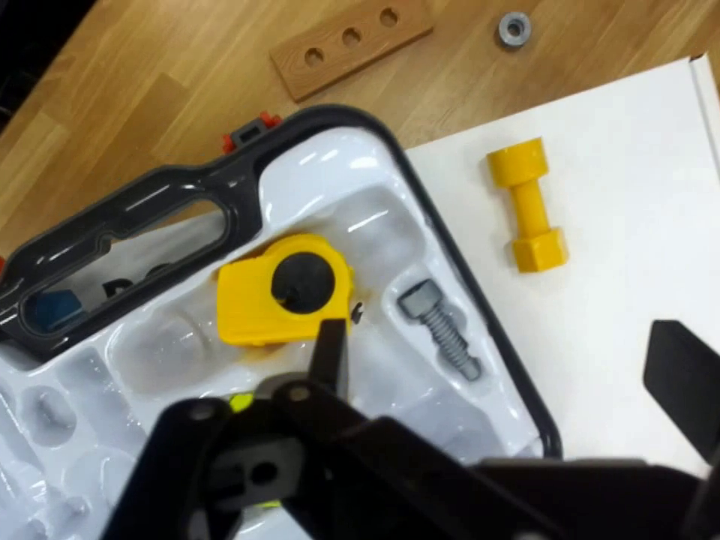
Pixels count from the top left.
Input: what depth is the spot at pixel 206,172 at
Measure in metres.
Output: From the lens, the spot at pixel 206,172 is about 0.254 m away.
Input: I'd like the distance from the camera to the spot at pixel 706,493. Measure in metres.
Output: From where the picture was taken, the spot at pixel 706,493 is about 0.075 m away.
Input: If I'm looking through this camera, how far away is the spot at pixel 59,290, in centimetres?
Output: Along the camera's viewing axis, the spot at pixel 59,290 is 29.0 cm out.
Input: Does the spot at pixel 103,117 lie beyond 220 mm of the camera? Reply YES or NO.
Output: YES
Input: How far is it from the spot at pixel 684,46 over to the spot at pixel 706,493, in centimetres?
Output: The estimated distance from the spot at pixel 706,493 to the spot at pixel 684,46 is 41.8 cm.
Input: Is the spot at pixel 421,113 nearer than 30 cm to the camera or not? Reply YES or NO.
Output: NO
